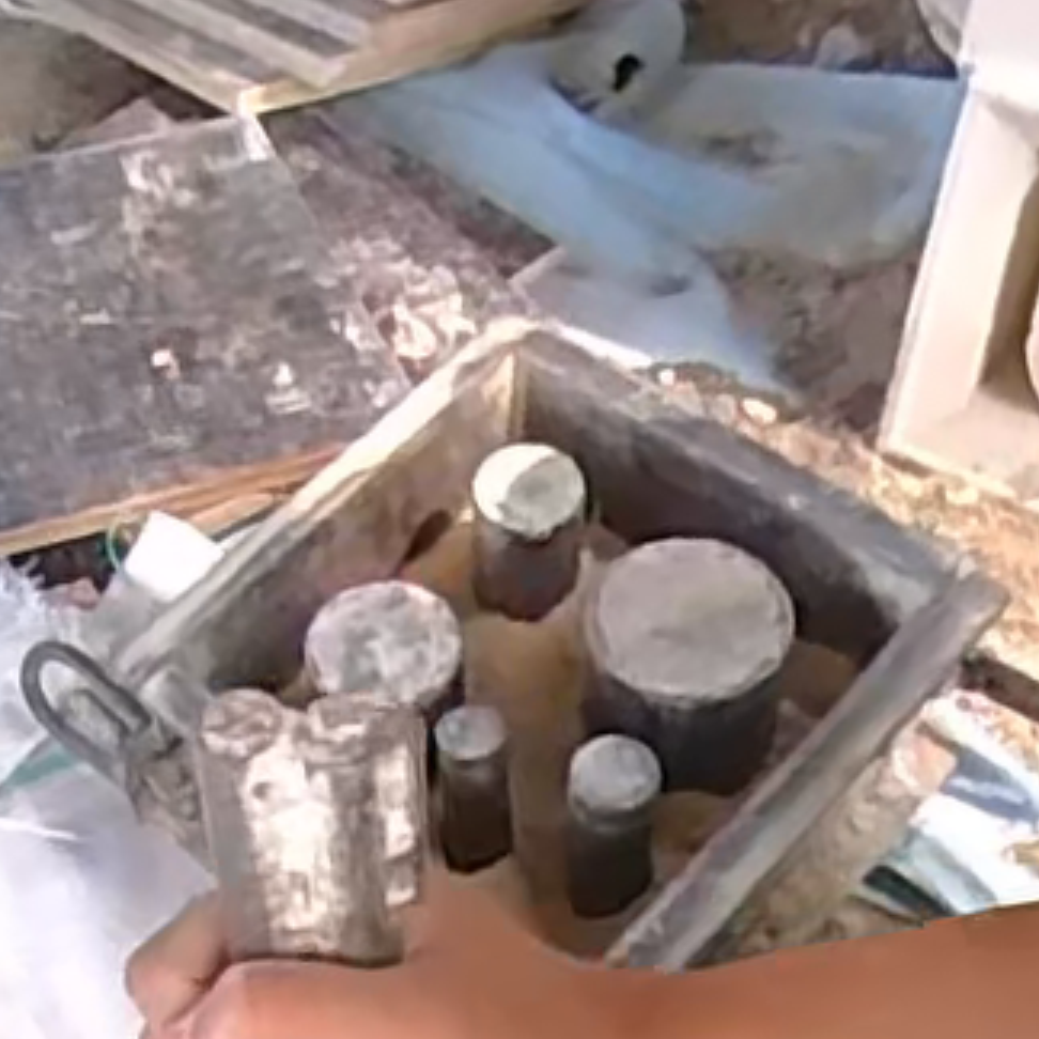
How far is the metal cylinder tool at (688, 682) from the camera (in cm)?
68.1
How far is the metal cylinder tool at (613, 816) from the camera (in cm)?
65.0
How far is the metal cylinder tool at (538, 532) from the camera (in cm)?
73.5
